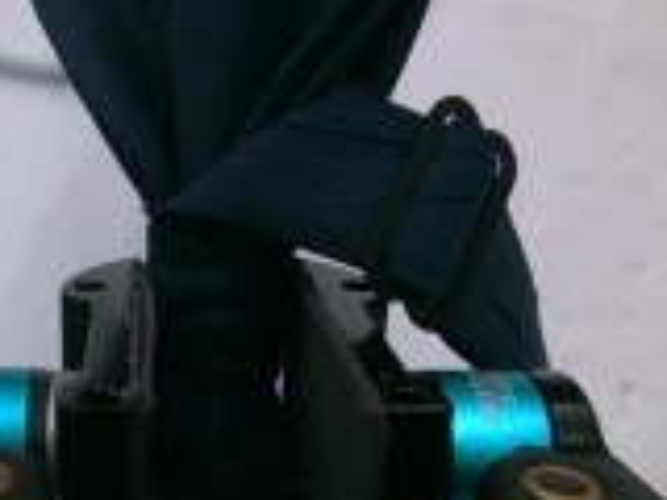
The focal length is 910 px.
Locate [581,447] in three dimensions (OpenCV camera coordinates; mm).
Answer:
(21, 18, 86)

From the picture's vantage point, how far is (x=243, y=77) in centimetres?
8.7

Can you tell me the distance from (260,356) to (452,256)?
0.024 m

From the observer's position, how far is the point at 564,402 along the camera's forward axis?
0.088 metres

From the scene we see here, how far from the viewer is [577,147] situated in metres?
0.239

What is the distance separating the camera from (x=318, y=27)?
8.6cm

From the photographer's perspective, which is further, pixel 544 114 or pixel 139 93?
pixel 544 114

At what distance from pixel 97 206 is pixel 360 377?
16.1 cm

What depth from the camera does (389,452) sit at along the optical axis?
0.266 feet

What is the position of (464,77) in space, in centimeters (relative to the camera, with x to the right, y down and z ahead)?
(3.2, -4.4, 24.9)

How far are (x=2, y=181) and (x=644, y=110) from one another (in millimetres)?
163

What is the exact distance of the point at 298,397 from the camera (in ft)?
0.331

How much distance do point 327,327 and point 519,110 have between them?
0.536ft

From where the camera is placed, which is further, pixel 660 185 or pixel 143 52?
pixel 660 185

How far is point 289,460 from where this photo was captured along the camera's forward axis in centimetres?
10.1

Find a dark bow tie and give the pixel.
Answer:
(248,110)

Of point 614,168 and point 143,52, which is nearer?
point 143,52

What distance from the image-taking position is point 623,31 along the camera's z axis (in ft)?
0.835
